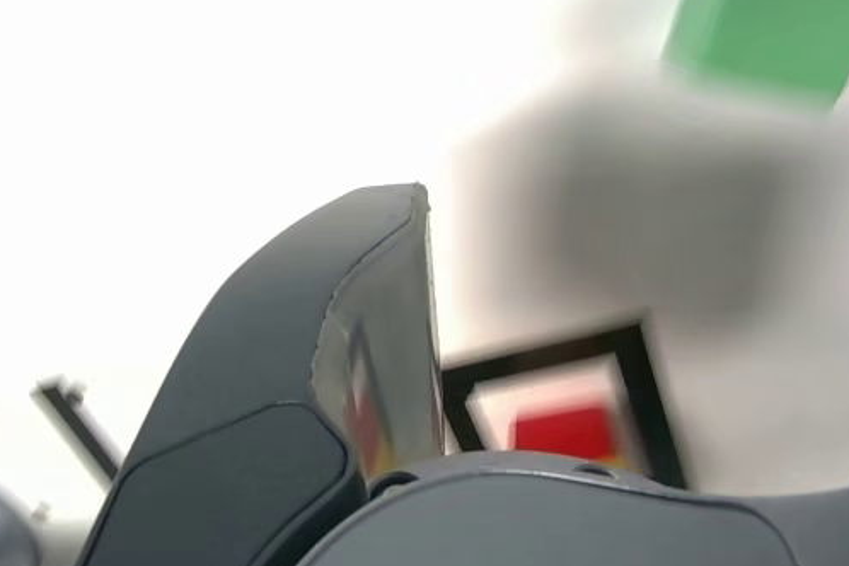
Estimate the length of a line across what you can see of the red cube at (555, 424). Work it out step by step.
Physical span ≈ 4.3 cm
Endpoints: (514, 418), (615, 434)
Span in pixels = √((615 − 514)² + (434 − 418)²) = 102 px
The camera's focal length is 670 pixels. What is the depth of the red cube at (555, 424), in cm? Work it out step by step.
Depth = focal length × physical span / span in pixels = 670 × 4.3 / 102 = 28.2 cm
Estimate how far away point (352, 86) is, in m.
0.233
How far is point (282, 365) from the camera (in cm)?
7.9
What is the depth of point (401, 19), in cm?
22.0
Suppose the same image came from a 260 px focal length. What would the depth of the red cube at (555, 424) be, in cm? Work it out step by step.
Depth = focal length × physical span / span in pixels = 260 × 4.3 / 102 = 11.0 cm
